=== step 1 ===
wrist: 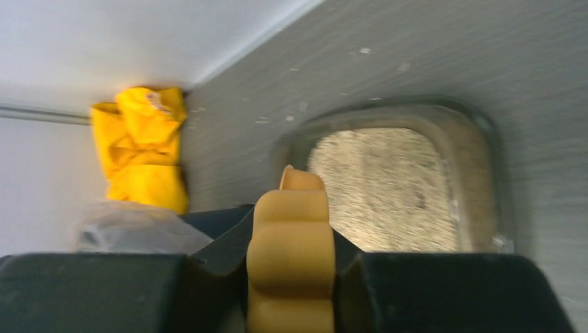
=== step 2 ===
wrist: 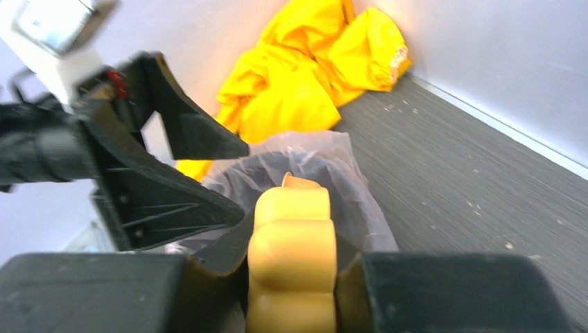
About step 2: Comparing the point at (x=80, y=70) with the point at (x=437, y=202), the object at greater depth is the point at (x=437, y=202).
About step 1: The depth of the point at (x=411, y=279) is four centimetres.
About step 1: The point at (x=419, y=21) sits thirty-five centimetres from the camera.
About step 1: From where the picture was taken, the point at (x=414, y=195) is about thirty-three centimetres away.
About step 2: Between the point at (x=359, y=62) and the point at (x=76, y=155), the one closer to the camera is the point at (x=76, y=155).
